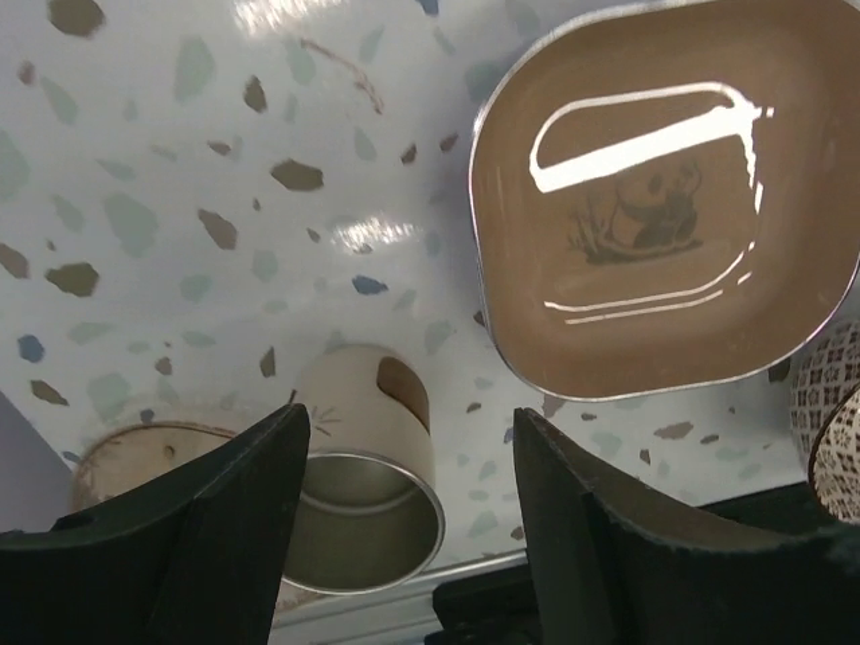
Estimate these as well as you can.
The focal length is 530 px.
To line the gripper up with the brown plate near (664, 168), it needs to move 10 cm right.
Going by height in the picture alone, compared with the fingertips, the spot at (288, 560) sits lower.
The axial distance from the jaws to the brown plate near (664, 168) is 11 cm.
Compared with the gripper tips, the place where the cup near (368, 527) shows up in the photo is lower.
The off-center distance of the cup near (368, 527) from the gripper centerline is 2 cm left.
